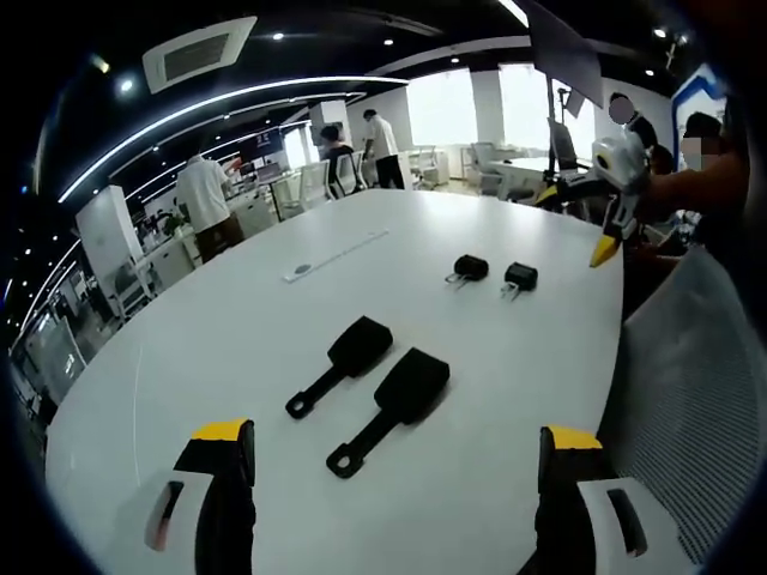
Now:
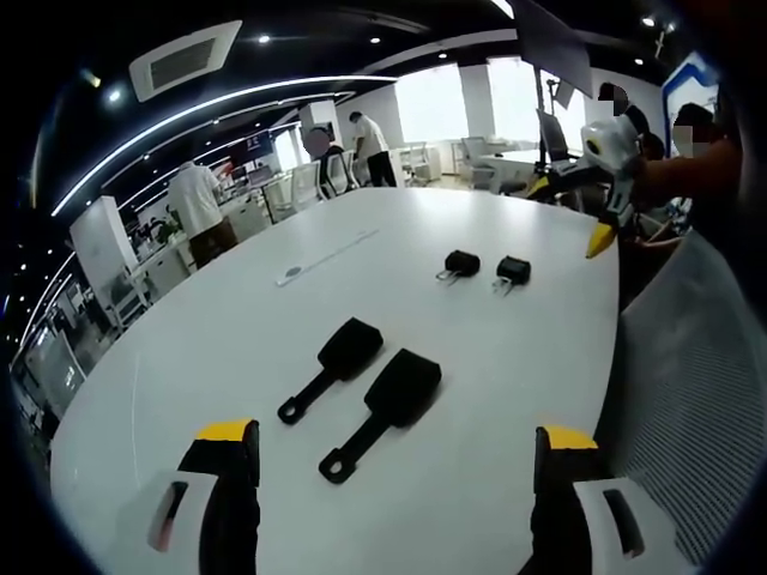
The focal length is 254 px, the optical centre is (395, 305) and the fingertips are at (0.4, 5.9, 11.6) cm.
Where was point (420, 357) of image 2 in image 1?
[429, 356]
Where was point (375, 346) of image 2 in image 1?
[385, 344]
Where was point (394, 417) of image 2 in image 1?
[403, 414]
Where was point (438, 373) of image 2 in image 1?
[446, 372]
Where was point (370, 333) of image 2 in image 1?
[381, 332]
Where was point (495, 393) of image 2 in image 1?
[501, 394]
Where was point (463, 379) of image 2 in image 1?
[470, 379]
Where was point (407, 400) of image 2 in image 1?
[416, 398]
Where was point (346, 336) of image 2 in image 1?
[357, 333]
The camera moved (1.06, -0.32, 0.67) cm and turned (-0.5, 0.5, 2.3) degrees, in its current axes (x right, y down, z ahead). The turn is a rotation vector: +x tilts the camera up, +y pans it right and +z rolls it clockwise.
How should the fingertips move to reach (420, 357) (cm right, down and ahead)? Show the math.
In image 1: (429, 356)
Lens distortion: small
Without the rotation = (429, 356) rotated by (0.5, -0.5, -2.3) degrees = (429, 352)
Disparity in x = 429 - 420 = 9 px, too small to triangulate
Estimated depth ≈ 25.7 cm
Right of the camera = (x - centre x) × depth / focal length = (420 - 395) × 25.7 / 254 = 2.5 cm
Down from the camera = (y - centre y) × depth / focal length = (357 - 305) × 25.7 / 254 = 5.3 cm
Offset = (right, down, depth) - fingertips = (2.5, 5.3, 25.7) - (0.4, 5.9, 11.6) = (2.1, -0.6, 14.1) cm
Between the fingers? no
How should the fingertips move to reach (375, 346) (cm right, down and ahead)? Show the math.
In image 1: (385, 344)
Lens distortion: small
Without the rotation = (385, 344) rotated by (0.5, -0.5, -2.3) degrees = (384, 342)
Disparity in x = 384 - 375 = 9 px, too small to triangulate
Estimated depth ≈ 31.0 cm
Right of the camera = (x - centre x) × depth / focal length = (375 - 395) × 31.0 / 254 = -2.4 cm
Down from the camera = (y - centre y) × depth / focal length = (346 - 305) × 31.0 / 254 = 5.0 cm
Offset = (right, down, depth) - fingertips = (-2.4, 5.0, 31.0) - (0.4, 5.9, 11.6) = (-2.8, -0.9, 19.4) cm
Between the fingers? no
